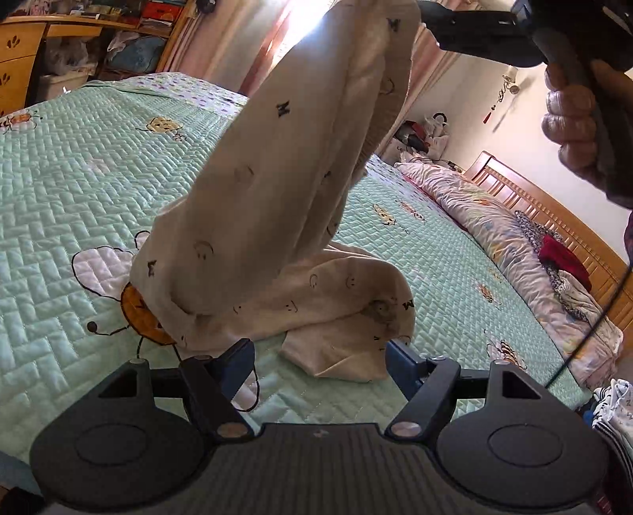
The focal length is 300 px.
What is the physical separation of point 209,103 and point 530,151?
6.966ft

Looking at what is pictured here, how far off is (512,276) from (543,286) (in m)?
0.153

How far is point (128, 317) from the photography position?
0.179 meters

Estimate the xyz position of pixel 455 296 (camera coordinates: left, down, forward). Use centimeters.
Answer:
(-28.0, 4.5, 56.8)

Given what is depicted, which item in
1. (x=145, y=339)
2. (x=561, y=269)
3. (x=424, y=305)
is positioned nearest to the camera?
(x=145, y=339)

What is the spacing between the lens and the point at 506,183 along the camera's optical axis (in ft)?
5.614

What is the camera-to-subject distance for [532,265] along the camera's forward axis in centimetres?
97.7

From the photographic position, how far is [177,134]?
0.491 m

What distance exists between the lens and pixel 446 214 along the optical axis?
1.441m

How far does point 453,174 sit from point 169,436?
194.7 cm

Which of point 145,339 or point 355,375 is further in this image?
point 355,375

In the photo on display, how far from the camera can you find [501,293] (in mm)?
826

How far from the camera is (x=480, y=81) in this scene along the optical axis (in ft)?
6.902

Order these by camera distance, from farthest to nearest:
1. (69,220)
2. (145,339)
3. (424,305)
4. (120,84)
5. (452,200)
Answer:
(452,200) > (120,84) > (424,305) > (69,220) > (145,339)

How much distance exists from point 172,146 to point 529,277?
1241 mm

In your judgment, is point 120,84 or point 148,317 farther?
point 120,84

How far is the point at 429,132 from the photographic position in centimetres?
242.2

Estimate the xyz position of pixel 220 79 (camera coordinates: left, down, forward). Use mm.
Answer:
(762, -1492, 1817)

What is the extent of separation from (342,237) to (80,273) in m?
0.389

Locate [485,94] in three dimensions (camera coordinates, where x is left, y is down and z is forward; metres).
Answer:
(-1.526, -1.660, 2.046)

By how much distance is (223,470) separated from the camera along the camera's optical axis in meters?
0.046

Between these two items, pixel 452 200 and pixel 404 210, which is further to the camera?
pixel 452 200

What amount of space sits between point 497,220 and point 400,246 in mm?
909
